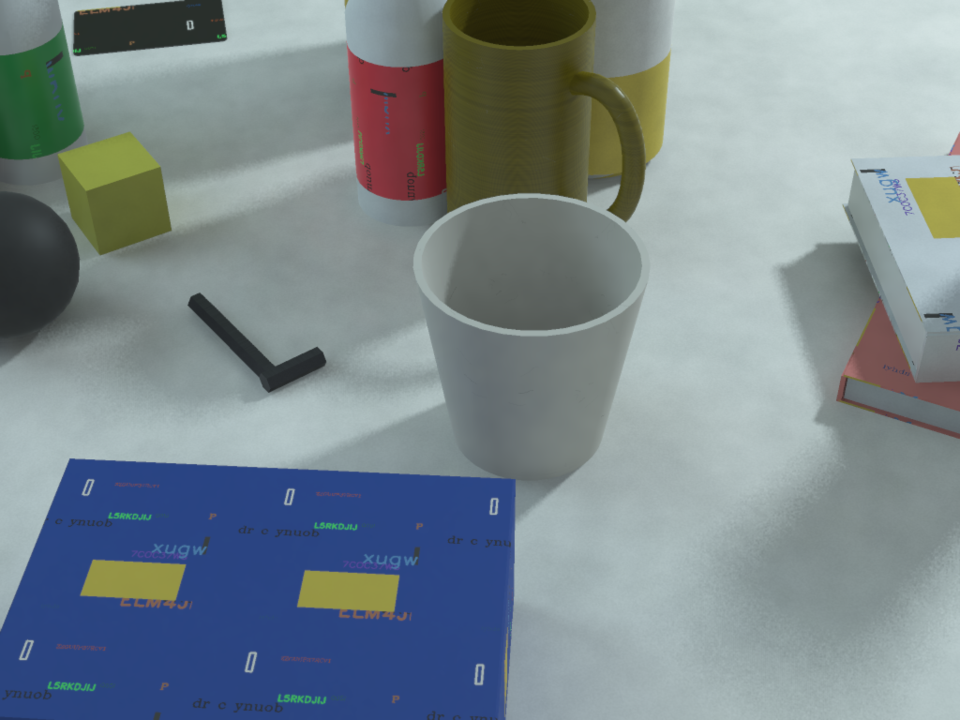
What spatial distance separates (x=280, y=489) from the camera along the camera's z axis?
481 millimetres

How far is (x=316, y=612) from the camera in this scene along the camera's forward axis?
1.449 ft

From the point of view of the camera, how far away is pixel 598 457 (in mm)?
580

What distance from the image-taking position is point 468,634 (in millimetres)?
435

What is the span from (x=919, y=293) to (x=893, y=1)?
1.114 feet

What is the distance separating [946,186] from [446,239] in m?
0.238

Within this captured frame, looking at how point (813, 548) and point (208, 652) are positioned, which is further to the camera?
point (813, 548)

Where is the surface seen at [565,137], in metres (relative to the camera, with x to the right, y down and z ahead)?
(0.037, -0.096, 0.631)

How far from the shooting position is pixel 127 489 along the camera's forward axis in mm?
481

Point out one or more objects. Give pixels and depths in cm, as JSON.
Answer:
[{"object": "cup", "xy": [530, 285], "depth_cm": 58.9}, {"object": "hex key", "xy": [251, 353], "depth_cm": 61.6}]

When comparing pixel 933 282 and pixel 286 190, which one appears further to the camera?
pixel 286 190

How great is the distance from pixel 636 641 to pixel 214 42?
0.474m

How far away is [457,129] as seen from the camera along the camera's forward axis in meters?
0.636

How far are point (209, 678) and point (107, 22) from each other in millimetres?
535

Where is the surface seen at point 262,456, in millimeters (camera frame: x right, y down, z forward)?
(-86, 38, 581)

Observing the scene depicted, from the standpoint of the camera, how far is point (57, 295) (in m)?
0.614

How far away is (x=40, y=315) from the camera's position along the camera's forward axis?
614mm

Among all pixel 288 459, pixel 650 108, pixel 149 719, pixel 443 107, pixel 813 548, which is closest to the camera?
pixel 149 719
